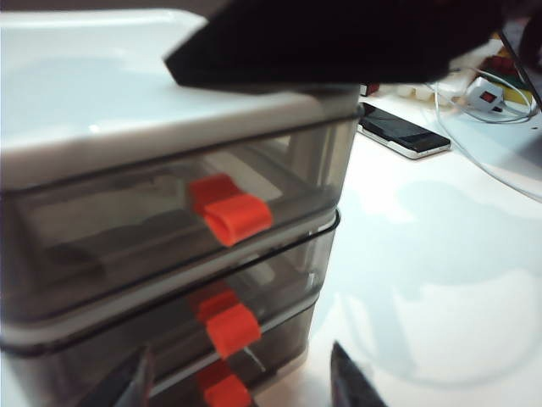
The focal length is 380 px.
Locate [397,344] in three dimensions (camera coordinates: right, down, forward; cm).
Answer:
(7.3, 8.6, 23.6)

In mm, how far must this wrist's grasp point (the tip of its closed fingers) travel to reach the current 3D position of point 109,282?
47

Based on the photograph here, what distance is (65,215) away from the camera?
9.8cm

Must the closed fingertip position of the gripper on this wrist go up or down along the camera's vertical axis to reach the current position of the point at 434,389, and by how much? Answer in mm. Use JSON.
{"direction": "down", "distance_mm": 64}

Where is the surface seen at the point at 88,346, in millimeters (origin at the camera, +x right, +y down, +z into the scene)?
(-59, 44, 121)

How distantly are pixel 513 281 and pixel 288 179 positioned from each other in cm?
23.9

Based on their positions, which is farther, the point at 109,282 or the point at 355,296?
the point at 355,296

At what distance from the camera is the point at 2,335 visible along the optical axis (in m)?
0.104

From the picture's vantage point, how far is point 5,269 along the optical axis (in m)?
0.094

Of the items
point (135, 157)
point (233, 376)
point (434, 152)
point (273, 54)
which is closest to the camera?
point (135, 157)

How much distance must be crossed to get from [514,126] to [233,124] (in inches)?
23.68

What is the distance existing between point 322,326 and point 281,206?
124 millimetres

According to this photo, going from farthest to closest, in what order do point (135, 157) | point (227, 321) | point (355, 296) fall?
point (355, 296)
point (227, 321)
point (135, 157)

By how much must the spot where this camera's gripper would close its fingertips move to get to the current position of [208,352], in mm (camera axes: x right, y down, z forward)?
(-20, 23, 65)

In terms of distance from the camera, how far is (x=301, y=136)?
0.450 ft

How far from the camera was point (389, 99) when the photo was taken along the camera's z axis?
0.634 meters

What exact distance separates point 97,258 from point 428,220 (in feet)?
1.010

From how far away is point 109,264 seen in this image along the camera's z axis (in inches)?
4.42

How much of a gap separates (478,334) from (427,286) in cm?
4.5

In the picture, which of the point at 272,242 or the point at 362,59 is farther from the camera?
the point at 272,242

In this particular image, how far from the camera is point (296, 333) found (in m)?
0.206

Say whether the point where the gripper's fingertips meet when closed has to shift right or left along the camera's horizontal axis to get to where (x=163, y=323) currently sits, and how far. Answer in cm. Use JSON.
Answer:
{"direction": "left", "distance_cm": 3.2}

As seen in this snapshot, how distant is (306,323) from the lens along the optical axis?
0.687 feet

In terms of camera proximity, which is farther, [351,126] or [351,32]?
[351,126]

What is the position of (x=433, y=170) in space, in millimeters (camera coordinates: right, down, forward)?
(176, -38, 438)

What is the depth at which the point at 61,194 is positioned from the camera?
94mm

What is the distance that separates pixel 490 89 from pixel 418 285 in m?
0.423
